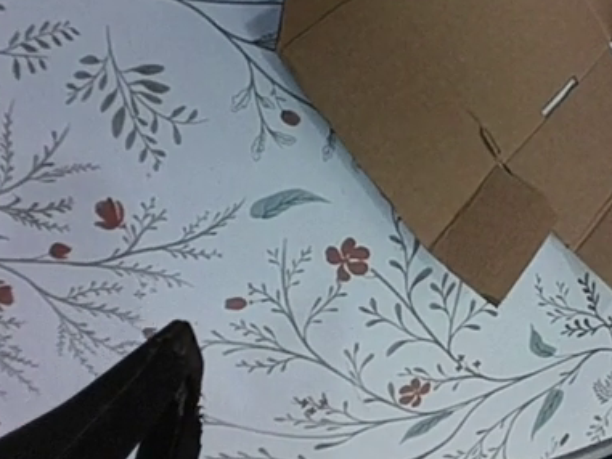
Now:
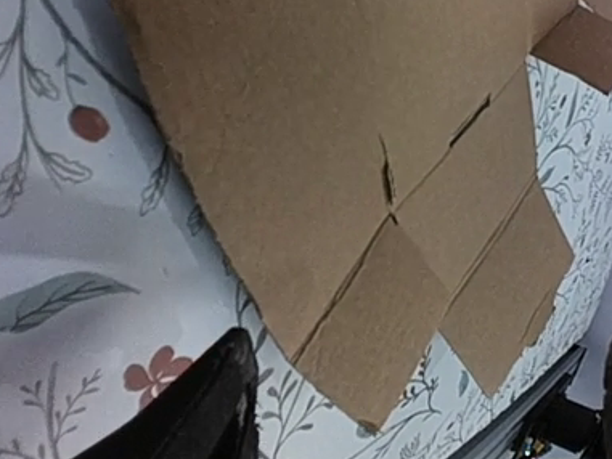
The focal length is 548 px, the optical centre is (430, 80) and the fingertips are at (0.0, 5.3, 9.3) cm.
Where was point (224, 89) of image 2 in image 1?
[349, 93]
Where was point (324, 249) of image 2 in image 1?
[440, 181]
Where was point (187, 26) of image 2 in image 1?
[320, 67]
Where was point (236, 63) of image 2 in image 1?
[352, 79]
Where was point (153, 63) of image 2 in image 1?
[308, 86]
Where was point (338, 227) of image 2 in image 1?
[448, 167]
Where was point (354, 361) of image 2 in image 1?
[475, 253]
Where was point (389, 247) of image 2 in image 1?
[498, 183]
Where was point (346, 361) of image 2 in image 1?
[468, 253]
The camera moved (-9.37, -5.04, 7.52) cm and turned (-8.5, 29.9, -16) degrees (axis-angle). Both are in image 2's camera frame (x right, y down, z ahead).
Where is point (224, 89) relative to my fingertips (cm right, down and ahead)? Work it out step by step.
In image 1: (349, 93)
Lens distortion: small
Corrected for the turn = (349, 93) rotated by (8.5, -29.9, 16) degrees = (11, -74)
Disparity in x = 11 − 224 = -213 px
Pixels from centre = 11 − 430 = -419 px
Depth = (focal length × move right − pixels from centre × move ahead) ÷ disparity = (548 × (-9.37) − (-419) × 7.52) ÷ (-213) = (-5134.76 − (-3150.88)) ÷ (-213) = -1983.88 ÷ (-213) = 9.3 cm
Right of the camera ≈ -3.7 cm
Down from the camera ≈ 0.2 cm
Offset = (right, down, depth) − fingertips = (-3.7, 0.2, 9.3) − (0.0, 5.3, 9.3) = (-3.7, -5.1, 0.0) cm
Between the fingers? no
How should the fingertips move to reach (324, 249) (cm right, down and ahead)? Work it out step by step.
In image 1: (440, 181)
Lens distortion: small
Corrected for the turn = (440, 181) rotated by (8.5, -29.9, 16) degrees = (112, 61)
Disparity in x = 112 − 324 = -212 px
Pixels from centre = 112 − 430 = -318 px
Depth = (focal length × move right − pixels from centre × move ahead) ÷ disparity = (548 × (-9.37) − (-318) × 7.52) ÷ (-212) = (-5134.76 − (-2391.36)) ÷ (-212) = -2743.4 ÷ (-212) = 12.9 cm
Right of the camera ≈ -2.6 cm
Down from the camera ≈ 4.2 cm
Offset = (right, down, depth) − fingertips = (-2.6, 4.2, 12.9) − (0.0, 5.3, 9.3) = (-2.6, -1.1, 3.6) cm
Between the fingers? no
